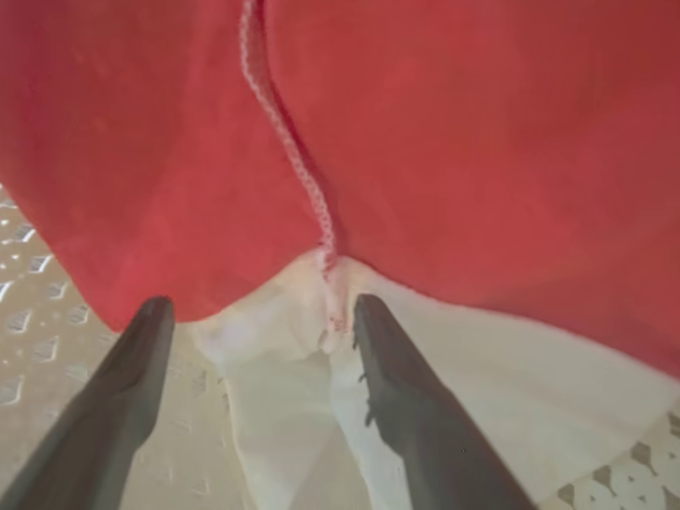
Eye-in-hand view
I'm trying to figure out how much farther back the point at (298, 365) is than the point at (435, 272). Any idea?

2.1 cm

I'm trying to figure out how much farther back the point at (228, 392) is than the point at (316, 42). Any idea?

5.8 cm

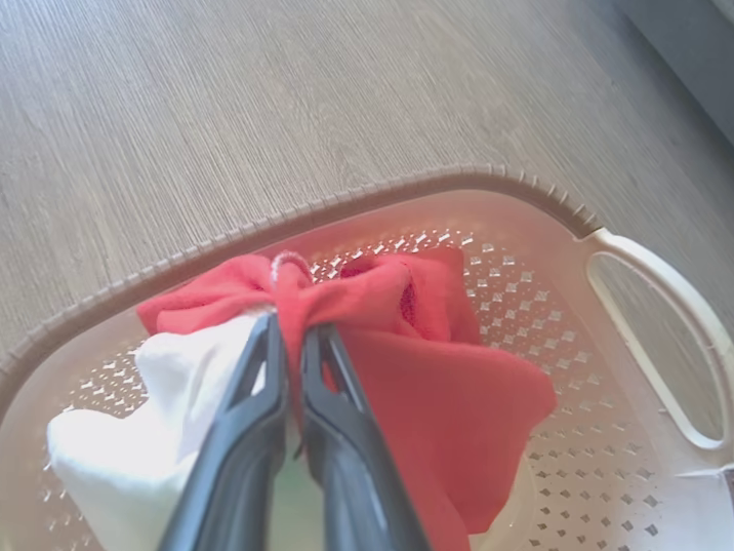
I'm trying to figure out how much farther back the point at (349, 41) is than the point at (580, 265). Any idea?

18.7 cm

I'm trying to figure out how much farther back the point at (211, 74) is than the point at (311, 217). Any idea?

18.2 cm

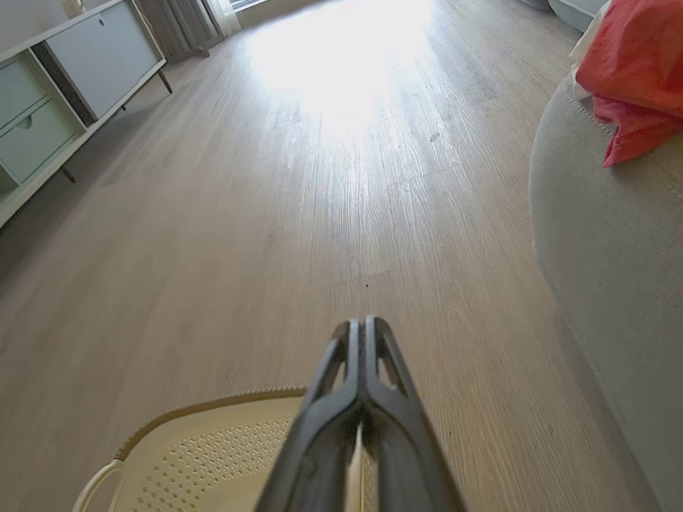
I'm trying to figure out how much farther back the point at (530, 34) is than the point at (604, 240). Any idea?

105.3 cm

